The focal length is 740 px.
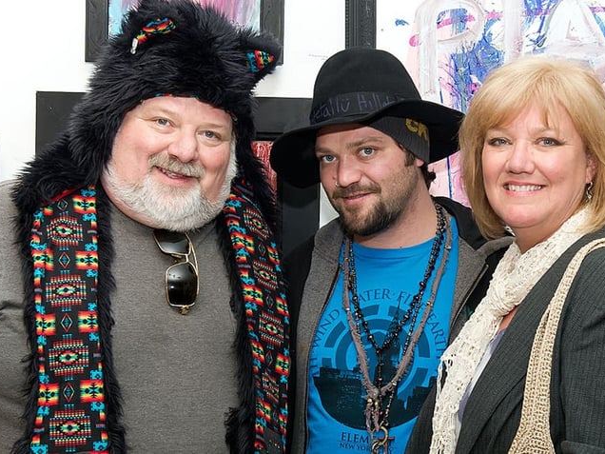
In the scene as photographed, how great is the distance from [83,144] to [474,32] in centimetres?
127

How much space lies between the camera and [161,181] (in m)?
1.91

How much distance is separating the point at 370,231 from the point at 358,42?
67 centimetres

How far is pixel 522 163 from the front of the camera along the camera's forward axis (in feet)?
5.05

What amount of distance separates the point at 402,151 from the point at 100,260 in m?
0.91

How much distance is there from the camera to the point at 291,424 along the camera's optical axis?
7.06 ft

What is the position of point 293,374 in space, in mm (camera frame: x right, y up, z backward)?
(-26, -428, -2151)

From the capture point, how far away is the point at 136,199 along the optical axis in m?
1.92

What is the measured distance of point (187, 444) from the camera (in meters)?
1.86

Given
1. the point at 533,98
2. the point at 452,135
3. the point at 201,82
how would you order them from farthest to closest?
the point at 452,135
the point at 201,82
the point at 533,98

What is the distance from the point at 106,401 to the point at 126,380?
85 mm

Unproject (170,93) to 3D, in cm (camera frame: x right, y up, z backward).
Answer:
(-34, 34, -190)

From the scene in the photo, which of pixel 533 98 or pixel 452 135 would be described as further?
pixel 452 135

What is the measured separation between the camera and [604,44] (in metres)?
2.29

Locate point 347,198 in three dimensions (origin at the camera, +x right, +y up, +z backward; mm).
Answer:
(132, 83, -2159)

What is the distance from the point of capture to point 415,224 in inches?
85.9

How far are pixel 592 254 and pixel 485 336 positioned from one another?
0.32m

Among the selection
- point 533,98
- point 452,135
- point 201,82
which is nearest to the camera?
point 533,98

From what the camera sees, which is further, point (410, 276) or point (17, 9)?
point (17, 9)

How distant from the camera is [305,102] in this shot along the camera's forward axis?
2448 mm

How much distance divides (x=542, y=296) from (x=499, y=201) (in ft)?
0.88

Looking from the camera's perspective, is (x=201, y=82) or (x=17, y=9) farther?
(x=17, y=9)

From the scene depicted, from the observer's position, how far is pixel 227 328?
78.2 inches
